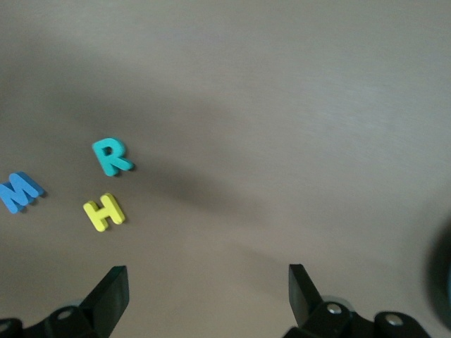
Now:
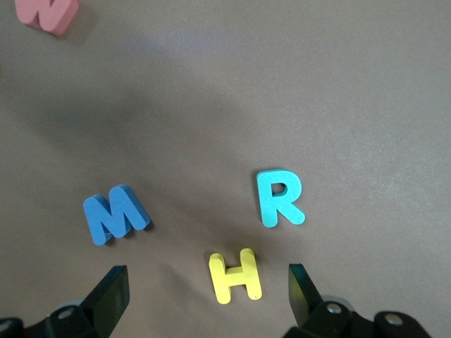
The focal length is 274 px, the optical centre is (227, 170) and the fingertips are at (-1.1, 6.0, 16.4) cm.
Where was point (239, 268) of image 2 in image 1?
[103, 206]
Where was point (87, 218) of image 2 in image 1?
[2, 198]
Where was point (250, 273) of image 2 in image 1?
[110, 207]
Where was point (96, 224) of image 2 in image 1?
[8, 200]
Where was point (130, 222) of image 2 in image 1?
[28, 193]
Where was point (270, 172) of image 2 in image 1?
[98, 142]
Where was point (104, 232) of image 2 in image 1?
[15, 204]
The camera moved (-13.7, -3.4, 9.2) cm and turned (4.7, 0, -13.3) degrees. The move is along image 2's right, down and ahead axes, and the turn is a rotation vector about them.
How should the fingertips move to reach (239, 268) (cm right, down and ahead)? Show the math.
Same point in image 1: (103, 206)
Lens distortion: small
Corrected for the turn = (103, 206) rotated by (-4.7, 0, 13.3) degrees = (94, 199)
Parallax in x = 94 - 239 = -145 px
Pixels from centre = 94 - 227 = -133 px
Depth = (focal length · move right - pixels from centre · move ahead) / parallax = (274 · (-13.7) - (-133) · 9.2) / (-145) = (-3753.8 - (-1223.6)) / (-145) = -2530.2 / (-145) = 17.4 cm
Right of the camera = (x - centre x) · depth / focal length = (239 - 227) · 17.4 / 274 = 0.8 cm
Down from the camera = (y - centre y) · depth / focal length = (268 - 170) · 17.4 / 274 = 6.2 cm
From the fingertips = (right, down, depth) - fingertips = (0.8, 6.2, 17.4) - (-1.1, 6.0, 16.4) = (1.9, 0.2, 1.0) cm
Between the fingers? maybe
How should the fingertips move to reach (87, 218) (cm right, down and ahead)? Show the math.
Same point in image 1: (2, 198)
Lens distortion: small
Corrected for the turn = (2, 198) rotated by (-4.7, 0, 13.3) degrees = (-2, 168)
Parallax in x = -2 - 87 = -89 px
Pixels from centre = -2 - 227 = -229 px
Depth = (focal length · move right - pixels from centre · move ahead) / parallax = (274 · (-13.7) - (-229) · 9.2) / (-89) = (-3753.8 - (-2106.8)) / (-89) = -1647 / (-89) = 18.5 cm
Right of the camera = (x - centre x) · depth / focal length = (87 - 227) · 18.5 / 274 = -9.5 cm
Down from the camera = (y - centre y) · depth / focal length = (218 - 170) · 18.5 / 274 = 3.2 cm
From the fingertips = (right, down, depth) - fingertips = (-9.5, 3.2, 18.5) - (-1.1, 6.0, 16.4) = (-8.4, -2.8, 2.1) cm
Between the fingers? no
